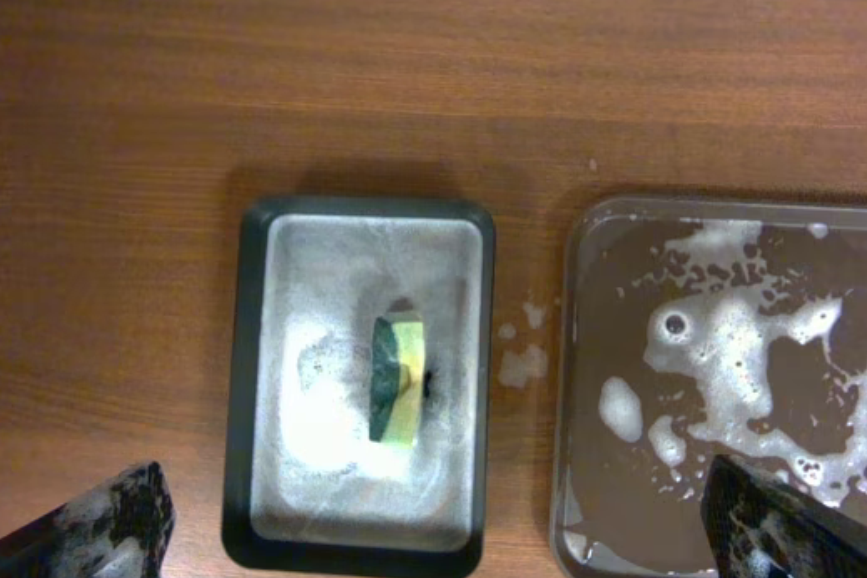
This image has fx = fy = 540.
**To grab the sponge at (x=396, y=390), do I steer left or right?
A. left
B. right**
A.

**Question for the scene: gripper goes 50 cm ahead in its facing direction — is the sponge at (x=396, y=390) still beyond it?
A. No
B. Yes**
A.

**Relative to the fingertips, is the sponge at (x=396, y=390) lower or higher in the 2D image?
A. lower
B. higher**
B.

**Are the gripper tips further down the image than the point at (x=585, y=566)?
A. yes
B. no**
B.

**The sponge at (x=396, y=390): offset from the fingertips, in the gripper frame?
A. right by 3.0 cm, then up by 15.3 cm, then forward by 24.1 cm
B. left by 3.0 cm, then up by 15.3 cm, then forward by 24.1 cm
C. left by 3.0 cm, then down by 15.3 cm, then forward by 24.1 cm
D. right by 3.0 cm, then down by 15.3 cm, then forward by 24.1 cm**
C.

